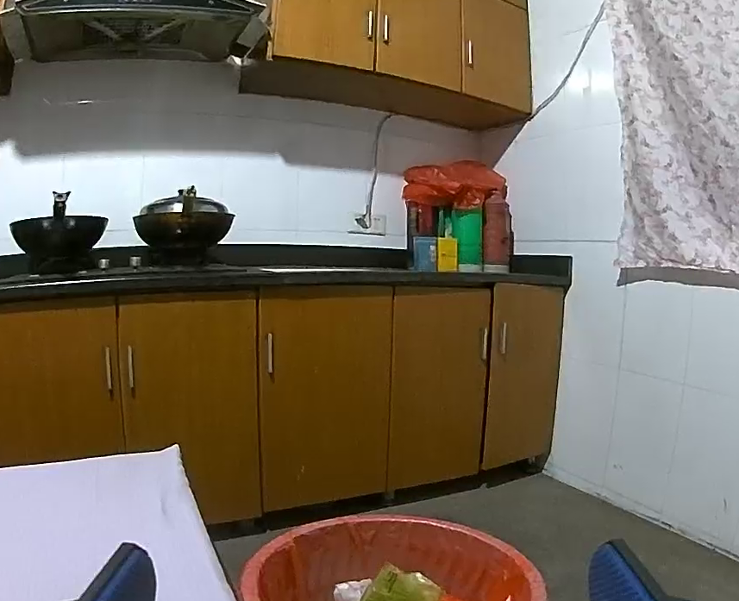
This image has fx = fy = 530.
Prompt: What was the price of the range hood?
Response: The photo cannot show that.

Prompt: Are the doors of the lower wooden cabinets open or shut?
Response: The doors of the lower wooden cabinets are shut.

Prompt: How far into the scene is the surface at [391, 552], counting from the camera in mm? No need to be exact.
Response: 551 mm

Prompt: Estimate the distance between the camera and the surface at [95, 307]. I need it in mm. No need to be exact.
Response: 1207 mm

Prompt: Next, the distance between the surface at [532, 359] and the green wrapper at pixel [388, 597]. I need it in mm. No need to be exact.
Response: 1541 mm

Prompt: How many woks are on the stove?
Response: There are two woks on the stove.

Prompt: Could you check if the green wrapper at pixel [388, 597] is closer to the camera than 600 mm? (Y/N)
Response: Y

